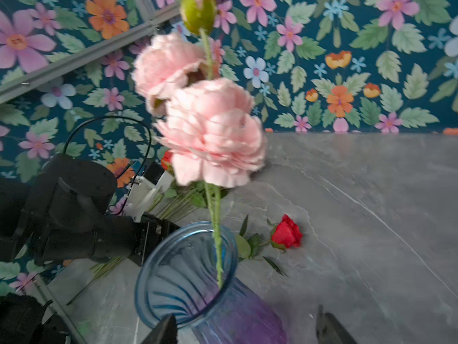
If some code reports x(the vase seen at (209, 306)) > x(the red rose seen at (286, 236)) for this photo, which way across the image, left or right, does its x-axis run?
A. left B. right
A.

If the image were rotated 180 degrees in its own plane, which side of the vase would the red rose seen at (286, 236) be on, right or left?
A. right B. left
B.

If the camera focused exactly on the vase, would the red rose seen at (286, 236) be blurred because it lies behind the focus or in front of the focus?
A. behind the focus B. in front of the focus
A.

